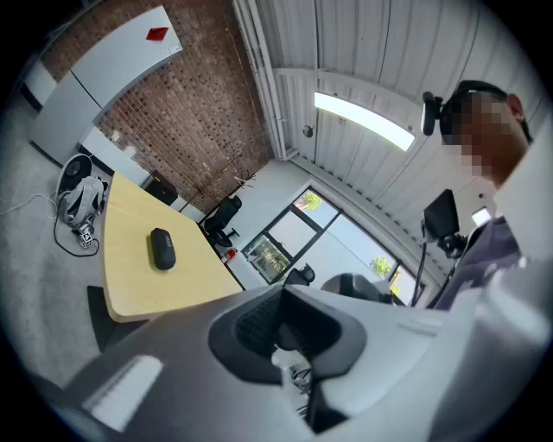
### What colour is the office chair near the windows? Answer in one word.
Black

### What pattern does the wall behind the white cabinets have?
It has a pattern of rows of reddish-brown bricks.

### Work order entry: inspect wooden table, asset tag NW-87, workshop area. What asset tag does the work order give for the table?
The work order gives the asset tag as NW-87.

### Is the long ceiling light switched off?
No, it's switched on.

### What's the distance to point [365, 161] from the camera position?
1.69 m

